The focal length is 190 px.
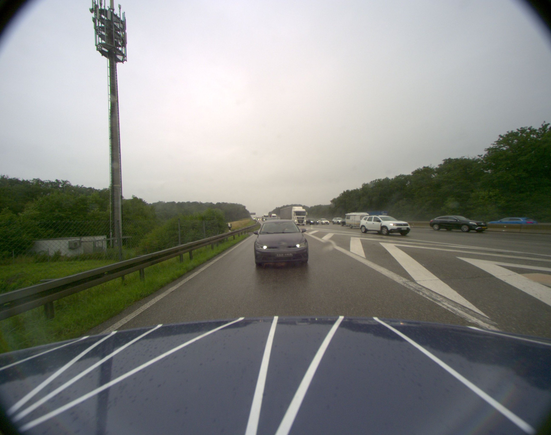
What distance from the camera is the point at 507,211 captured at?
2093 inches

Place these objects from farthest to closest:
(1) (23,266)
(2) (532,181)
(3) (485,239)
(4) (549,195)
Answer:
(4) (549,195) > (2) (532,181) > (1) (23,266) > (3) (485,239)

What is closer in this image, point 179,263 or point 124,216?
point 179,263

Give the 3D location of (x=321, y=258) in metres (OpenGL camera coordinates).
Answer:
(1.73, -1.48, -7.39)

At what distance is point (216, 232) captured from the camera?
1315 cm

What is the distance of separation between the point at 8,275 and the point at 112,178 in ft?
70.9

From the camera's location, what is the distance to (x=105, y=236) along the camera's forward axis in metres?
33.3

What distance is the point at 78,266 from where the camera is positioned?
71.8ft

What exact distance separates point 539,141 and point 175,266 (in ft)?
255

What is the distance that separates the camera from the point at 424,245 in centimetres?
1015

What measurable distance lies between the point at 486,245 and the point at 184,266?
14299 mm

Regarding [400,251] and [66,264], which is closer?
[400,251]

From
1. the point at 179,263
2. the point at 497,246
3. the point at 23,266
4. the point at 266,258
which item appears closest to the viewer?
the point at 266,258

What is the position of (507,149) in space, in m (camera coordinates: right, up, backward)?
(60.09, 18.25, -50.26)

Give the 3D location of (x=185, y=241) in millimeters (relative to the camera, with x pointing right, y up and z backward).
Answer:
(-6421, -1556, -13683)

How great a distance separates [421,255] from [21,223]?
45.0 metres

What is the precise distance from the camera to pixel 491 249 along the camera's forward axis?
868cm

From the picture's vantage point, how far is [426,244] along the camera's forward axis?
10145 mm

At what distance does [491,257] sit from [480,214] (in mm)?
73805

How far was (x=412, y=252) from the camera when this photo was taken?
7.85 m

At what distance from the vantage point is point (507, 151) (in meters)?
48.8

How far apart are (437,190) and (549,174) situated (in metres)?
23.8
